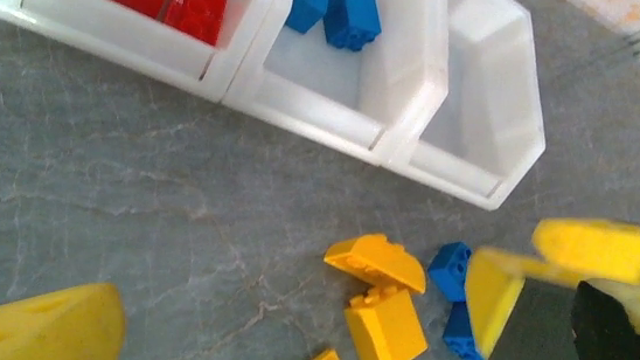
Robot, how far forward along the gripper's pointing direction is the orange lego located at x=371, y=258 from your fingertips? [cm] Return JSON. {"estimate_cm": 15.5}
Identify whether the orange lego located at x=371, y=258 is left or right of the gripper in the image. Return JSON. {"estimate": "right"}
